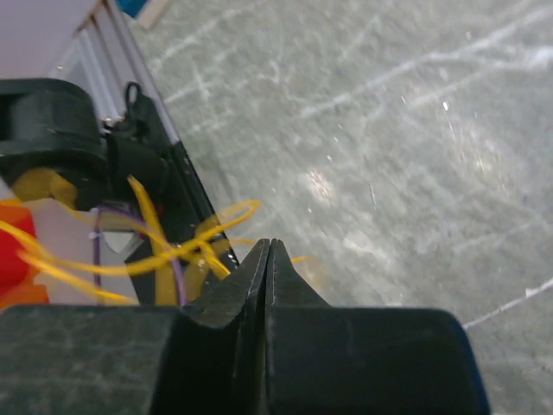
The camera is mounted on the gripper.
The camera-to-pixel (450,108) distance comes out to 23.0 cm.
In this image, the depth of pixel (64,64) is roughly 49.6 cm.
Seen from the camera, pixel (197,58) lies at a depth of 36.2 cm.
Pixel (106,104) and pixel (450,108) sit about 40.0 cm from each other.
